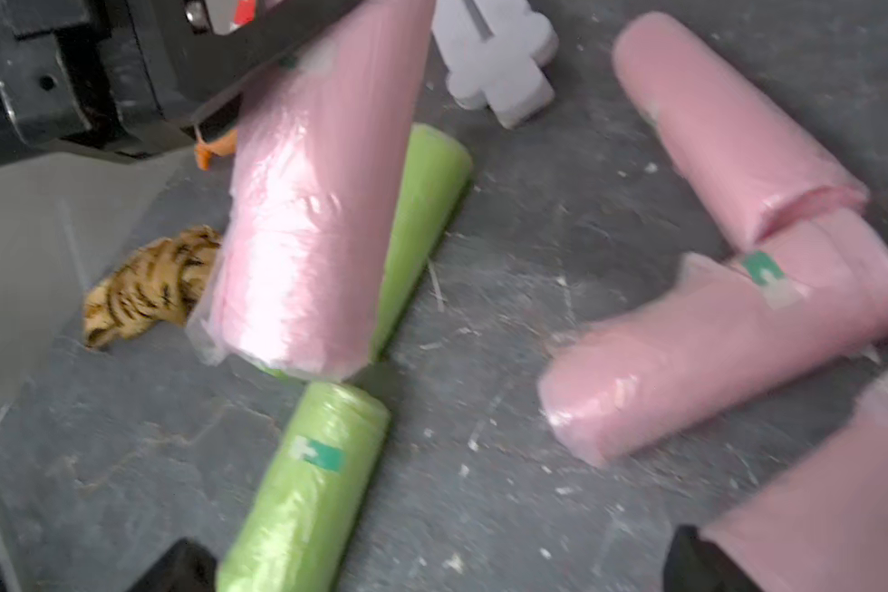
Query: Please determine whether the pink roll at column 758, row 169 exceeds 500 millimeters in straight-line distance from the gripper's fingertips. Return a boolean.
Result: False
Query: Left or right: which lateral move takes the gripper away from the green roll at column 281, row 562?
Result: right
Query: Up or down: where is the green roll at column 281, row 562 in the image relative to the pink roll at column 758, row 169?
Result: down
